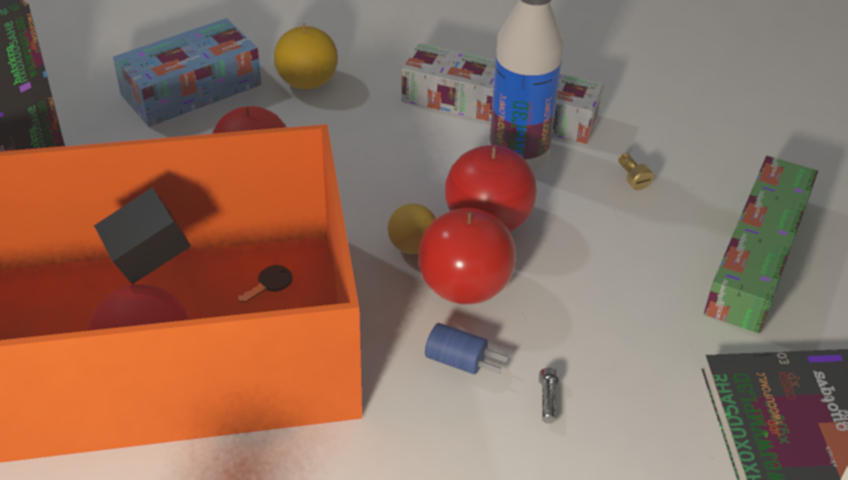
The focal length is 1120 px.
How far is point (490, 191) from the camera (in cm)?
91.6
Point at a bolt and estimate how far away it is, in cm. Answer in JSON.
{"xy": [548, 393], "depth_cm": 82.7}
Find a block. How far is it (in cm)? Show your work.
Position in the image: (142, 236)
Edges: (110, 256), (173, 216)
Size in pixels = sqrt((173 - 110)**2 + (256 - 216)**2) = 75 px
Physical size ~ 5.3 cm
Depth = focal length * physical size / size in pixels = 1120 * 5.3 / 75 = 79.1 cm
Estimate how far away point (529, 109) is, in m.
0.980
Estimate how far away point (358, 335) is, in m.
0.758
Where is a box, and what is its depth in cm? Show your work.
Position in the image: (187, 71)
Edges: (121, 94), (257, 48)
Size in pixels = sqrt((257 - 121)**2 + (94 - 48)**2) = 144 px
Physical size ~ 13.8 cm
Depth = focal length * physical size / size in pixels = 1120 * 13.8 / 144 = 107.3 cm
